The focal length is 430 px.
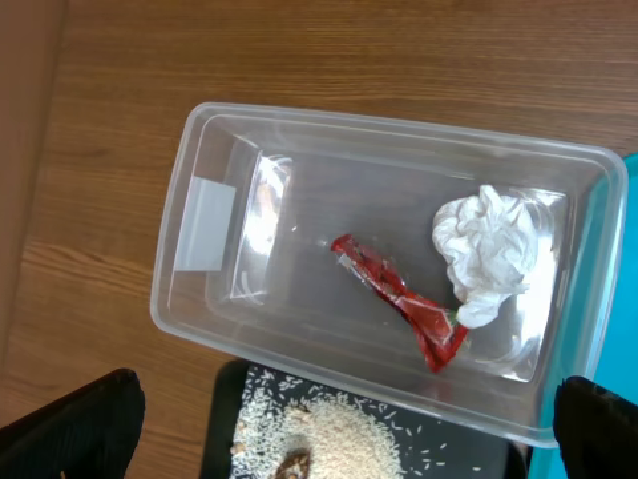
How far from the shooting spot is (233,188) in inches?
16.57

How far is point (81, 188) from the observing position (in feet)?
1.770

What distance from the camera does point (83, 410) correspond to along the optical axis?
0.078 meters

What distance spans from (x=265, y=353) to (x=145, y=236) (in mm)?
234

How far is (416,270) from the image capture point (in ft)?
1.248

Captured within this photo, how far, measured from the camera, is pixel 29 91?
549mm

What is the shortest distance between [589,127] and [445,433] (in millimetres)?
285

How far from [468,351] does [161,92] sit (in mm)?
429

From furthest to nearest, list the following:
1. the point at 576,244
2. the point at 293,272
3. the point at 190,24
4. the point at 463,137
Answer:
the point at 190,24 > the point at 293,272 > the point at 576,244 > the point at 463,137

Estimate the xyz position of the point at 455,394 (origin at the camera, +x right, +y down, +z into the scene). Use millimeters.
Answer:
(111, 126, 342)

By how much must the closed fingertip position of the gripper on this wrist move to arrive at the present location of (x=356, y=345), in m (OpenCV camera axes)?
(0.029, 0.063, 0.300)

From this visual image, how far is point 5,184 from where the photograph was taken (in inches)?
21.27

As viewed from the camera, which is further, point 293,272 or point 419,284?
point 293,272

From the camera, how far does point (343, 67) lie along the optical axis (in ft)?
1.393

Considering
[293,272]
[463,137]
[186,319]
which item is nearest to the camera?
[463,137]

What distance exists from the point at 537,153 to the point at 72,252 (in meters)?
0.518

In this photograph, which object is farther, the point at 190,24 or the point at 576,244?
the point at 190,24

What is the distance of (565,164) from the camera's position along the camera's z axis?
26.6cm

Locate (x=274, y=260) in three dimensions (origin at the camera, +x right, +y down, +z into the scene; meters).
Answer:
(-0.043, 0.021, 0.432)

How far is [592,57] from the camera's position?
34.2 cm

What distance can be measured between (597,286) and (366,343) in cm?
20.3

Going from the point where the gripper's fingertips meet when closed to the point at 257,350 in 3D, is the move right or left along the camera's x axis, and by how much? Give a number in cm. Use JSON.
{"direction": "left", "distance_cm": 5.5}

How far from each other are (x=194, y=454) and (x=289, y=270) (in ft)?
0.728

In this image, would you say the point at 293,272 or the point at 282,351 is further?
the point at 293,272

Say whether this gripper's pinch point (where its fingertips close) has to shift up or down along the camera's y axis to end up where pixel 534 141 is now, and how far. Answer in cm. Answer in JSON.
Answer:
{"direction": "up", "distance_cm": 9.5}

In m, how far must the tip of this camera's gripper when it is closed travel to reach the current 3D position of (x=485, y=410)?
0.241

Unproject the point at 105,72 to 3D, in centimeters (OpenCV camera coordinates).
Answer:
(-25.6, -20.1, 53.8)
